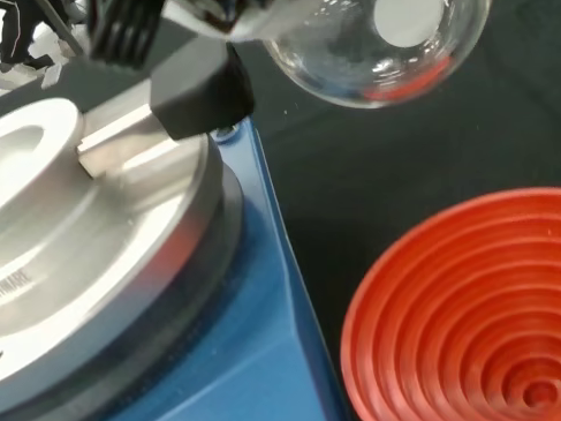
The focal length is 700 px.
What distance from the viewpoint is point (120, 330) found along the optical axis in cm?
20.8

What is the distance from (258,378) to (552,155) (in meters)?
0.17

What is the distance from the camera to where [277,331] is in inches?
8.39

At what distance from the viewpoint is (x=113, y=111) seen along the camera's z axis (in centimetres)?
23.8

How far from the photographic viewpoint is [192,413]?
20.5 cm

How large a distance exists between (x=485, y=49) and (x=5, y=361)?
298 mm

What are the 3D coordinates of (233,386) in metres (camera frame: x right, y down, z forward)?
(-0.014, 0.051, 0.205)

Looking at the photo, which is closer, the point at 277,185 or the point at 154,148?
the point at 154,148

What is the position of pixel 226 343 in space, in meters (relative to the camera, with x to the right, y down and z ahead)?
(-0.017, 0.041, 0.219)

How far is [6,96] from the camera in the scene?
746 millimetres

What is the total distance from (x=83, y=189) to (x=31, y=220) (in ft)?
0.06

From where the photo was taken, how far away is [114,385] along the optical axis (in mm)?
213

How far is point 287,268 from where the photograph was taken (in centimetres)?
23.4

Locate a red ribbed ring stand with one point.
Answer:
(508, 324)

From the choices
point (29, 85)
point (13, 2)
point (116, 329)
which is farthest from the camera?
point (13, 2)

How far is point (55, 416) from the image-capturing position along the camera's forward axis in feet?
0.70

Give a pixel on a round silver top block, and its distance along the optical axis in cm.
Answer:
(24, 220), 21.8 cm

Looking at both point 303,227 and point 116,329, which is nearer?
point 116,329

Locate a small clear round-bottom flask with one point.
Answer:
[394, 13]
